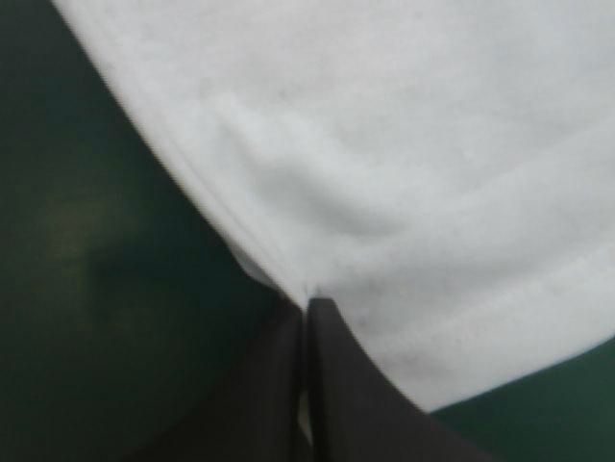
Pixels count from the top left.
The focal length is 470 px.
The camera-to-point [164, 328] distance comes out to 11.9 cm.
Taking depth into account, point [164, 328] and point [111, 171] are 4.1 cm apart.
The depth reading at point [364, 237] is 11.8 cm.
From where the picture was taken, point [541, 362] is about 12.4 cm away.
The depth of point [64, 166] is 10.8 cm.
